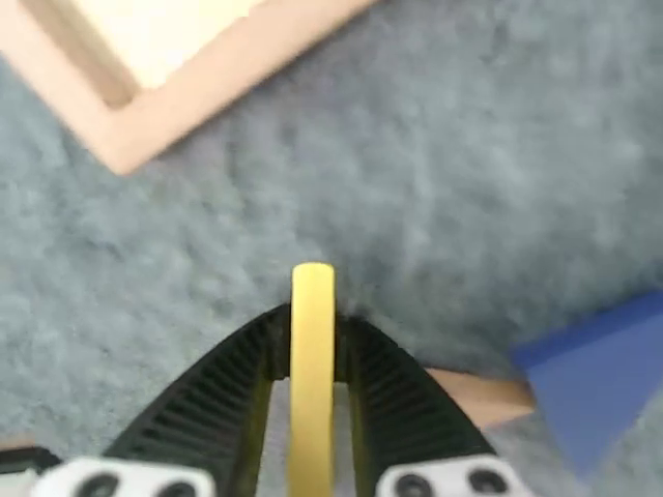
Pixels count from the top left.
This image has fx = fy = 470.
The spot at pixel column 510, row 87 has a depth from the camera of 0.085 m.
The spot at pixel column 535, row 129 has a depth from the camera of 0.088 m.
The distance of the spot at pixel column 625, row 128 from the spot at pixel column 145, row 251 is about 0.105 m.
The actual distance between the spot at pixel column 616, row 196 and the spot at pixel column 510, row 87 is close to 0.031 m.
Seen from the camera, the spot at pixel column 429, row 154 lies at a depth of 0.093 m.
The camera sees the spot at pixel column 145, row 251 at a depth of 0.113 m.
